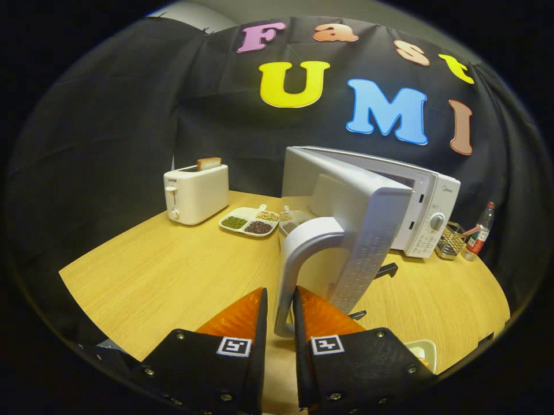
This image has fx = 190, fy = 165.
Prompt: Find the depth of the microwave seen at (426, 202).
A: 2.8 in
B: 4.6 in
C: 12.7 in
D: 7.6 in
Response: C

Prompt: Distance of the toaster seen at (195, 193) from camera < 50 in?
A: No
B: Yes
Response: B

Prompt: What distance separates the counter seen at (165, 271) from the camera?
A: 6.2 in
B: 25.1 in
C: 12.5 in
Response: C

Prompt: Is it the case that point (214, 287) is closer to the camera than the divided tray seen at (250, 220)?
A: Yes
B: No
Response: A

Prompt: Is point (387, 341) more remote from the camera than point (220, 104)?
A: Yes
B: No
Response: B

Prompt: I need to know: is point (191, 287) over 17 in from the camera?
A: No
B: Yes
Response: A

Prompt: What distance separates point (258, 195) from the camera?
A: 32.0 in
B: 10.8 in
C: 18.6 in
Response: A

